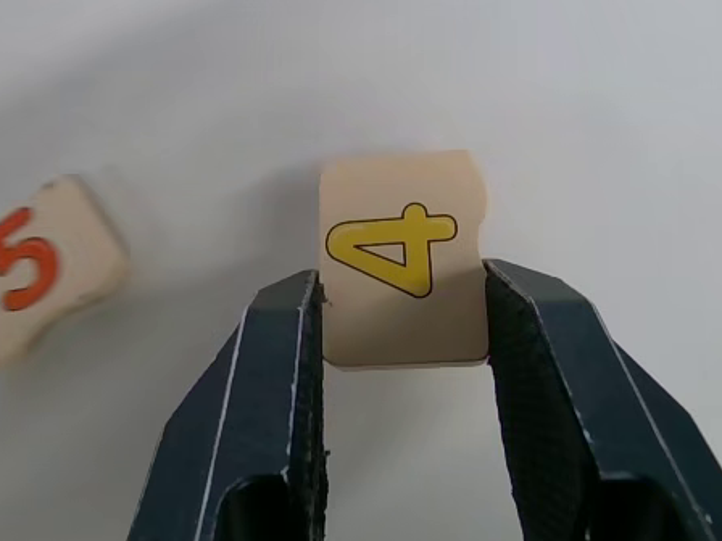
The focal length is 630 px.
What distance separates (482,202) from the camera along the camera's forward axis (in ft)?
0.343

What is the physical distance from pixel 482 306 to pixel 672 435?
39 mm

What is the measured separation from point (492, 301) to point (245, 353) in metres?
0.041

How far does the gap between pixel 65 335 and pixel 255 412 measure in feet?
0.264

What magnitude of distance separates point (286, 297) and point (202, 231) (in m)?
0.057

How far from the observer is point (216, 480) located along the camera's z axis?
2.33 inches

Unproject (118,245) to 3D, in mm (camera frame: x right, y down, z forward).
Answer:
(-52, -5, 136)

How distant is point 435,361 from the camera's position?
0.315ft

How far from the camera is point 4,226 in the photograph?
0.138 metres

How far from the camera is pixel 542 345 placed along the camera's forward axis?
71mm

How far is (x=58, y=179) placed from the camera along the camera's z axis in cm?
14.2

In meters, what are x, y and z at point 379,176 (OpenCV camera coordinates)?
(0.003, -0.016, 0.107)

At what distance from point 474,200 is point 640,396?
1.86 inches

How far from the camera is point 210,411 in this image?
2.58 inches

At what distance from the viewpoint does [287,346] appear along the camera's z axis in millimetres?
72

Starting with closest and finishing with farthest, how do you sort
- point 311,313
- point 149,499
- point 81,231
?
point 149,499
point 311,313
point 81,231

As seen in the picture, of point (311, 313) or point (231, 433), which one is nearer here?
point (231, 433)

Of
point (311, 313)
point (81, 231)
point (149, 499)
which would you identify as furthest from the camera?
point (81, 231)

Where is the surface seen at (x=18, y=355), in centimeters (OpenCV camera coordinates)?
(-7.0, 1.7, 12.8)

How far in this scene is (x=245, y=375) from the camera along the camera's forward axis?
6.9cm

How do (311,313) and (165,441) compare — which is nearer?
(165,441)
